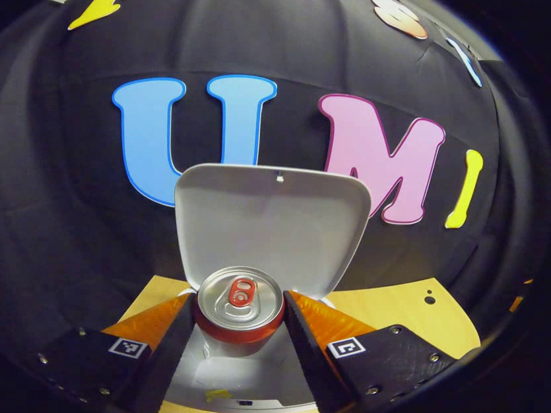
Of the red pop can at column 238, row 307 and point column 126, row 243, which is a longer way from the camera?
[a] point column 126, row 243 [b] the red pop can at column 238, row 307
[a] point column 126, row 243
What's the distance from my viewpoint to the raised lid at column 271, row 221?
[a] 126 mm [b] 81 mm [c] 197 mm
[c] 197 mm
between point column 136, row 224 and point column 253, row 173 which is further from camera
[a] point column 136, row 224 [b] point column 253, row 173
[a] point column 136, row 224
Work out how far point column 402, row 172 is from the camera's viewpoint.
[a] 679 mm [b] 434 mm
[b] 434 mm
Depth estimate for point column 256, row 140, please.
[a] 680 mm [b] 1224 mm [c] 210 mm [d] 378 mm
[d] 378 mm
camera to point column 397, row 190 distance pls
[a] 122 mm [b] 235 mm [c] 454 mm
[c] 454 mm
